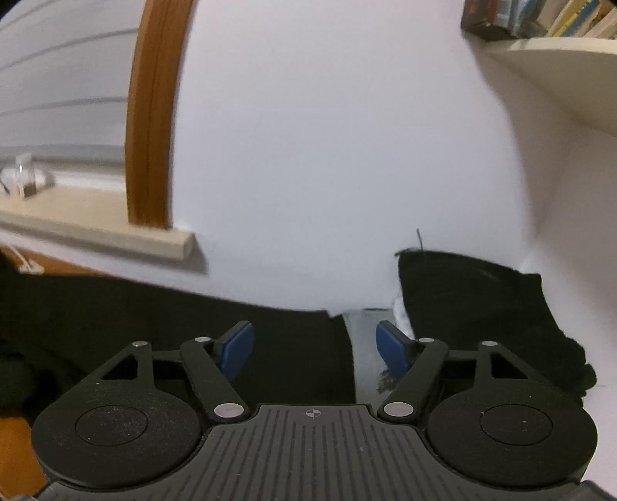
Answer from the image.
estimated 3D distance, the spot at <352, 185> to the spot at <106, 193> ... 0.45 m
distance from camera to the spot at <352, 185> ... 0.35 m
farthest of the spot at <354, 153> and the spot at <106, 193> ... the spot at <106, 193>
